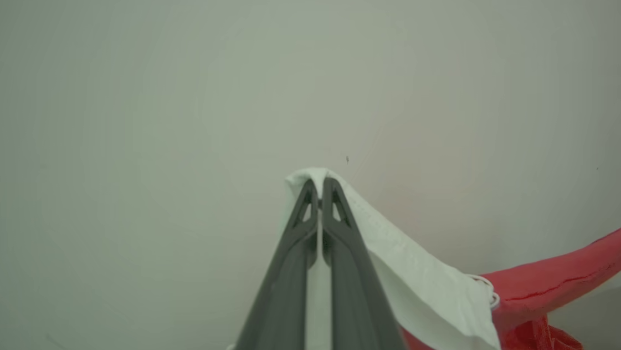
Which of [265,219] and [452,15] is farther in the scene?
[452,15]

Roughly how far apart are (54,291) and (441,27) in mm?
611

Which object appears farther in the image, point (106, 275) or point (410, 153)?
point (410, 153)

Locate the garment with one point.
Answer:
[431,290]

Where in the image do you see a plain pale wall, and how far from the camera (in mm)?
[181,81], 308 mm

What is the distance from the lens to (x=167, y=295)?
1.041ft

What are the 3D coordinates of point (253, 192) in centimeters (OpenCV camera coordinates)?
(-6.8, 2.1, 32.1)

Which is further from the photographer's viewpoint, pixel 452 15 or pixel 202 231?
pixel 452 15

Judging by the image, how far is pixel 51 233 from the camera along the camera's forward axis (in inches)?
10.66

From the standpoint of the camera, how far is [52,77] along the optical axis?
27.7 centimetres

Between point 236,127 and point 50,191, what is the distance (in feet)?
0.64

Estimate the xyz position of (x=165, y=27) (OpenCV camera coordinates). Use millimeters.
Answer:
(-167, -169, 298)

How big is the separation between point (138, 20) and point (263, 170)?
21.9 centimetres

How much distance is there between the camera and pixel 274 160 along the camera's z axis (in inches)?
12.63

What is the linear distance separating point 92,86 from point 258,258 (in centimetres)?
27.2

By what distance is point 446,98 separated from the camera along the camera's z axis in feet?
1.42

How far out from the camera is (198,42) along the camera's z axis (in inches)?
12.17

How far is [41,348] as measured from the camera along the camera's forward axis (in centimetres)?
29.1

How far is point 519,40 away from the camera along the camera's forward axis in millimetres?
460
